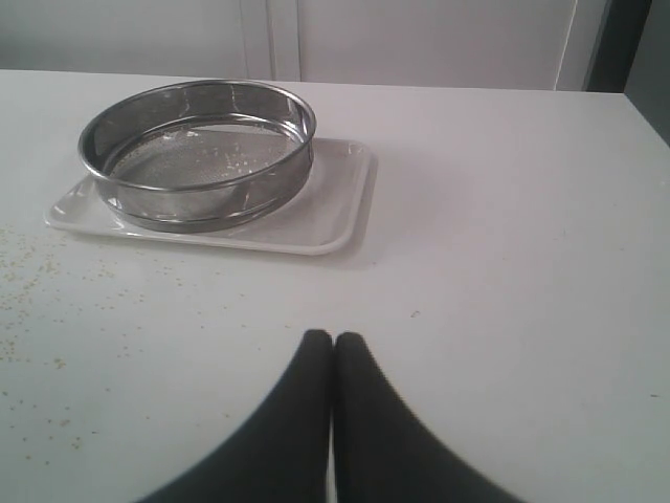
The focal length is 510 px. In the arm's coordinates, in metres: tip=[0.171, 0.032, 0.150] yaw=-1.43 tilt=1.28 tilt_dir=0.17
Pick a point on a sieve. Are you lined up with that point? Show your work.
Sieve: at (200, 200)
Spot straight below the gripper: below the picture
Error right in the picture: about -0.115 m
Error up in the picture: about 0.270 m
Picture right, in the arm's axes = (cos(yaw), sin(yaw)) = (cos(-1.43), sin(-1.43)) = (0.140, -0.990)
Picture up, in the arm's axes = (-sin(yaw), cos(yaw)) = (0.990, 0.140)
Move = error right * picture right + error up * picture up = -0.115 * (0.140, -0.990) + 0.270 * (0.990, 0.140) = (0.251, 0.152) m
New position = tip + move = (0.171, 0.032) + (0.251, 0.152) = (0.422, 0.184) m
Length of the move = sqrt(0.251^2 + 0.152^2) = 0.293 m
Lined up (within 0.02 m)? 0.293 >= 0.02, so no
